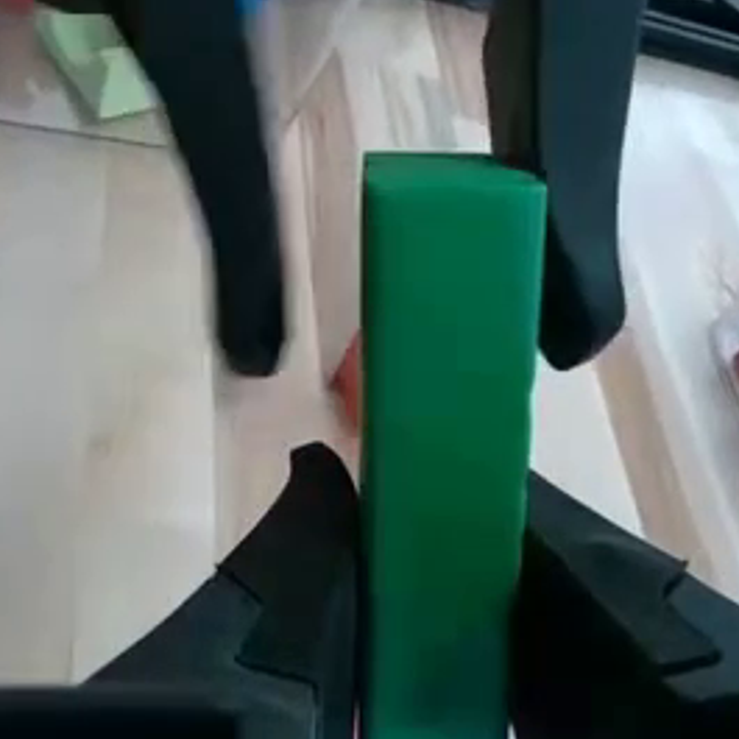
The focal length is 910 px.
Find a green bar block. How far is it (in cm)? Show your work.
Position in the image: (450, 207)
Endpoints: (365, 476), (526, 477)
Size in pixels = √((526 - 365)² + (477 - 476)²) = 161 px
Real size ≈ 1.4 cm
Depth = focal length · real size / size in pixels = 910 · 1.4 / 161 = 7.9 cm
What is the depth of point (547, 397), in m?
0.389
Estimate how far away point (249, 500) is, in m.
0.313
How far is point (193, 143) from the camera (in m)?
0.083
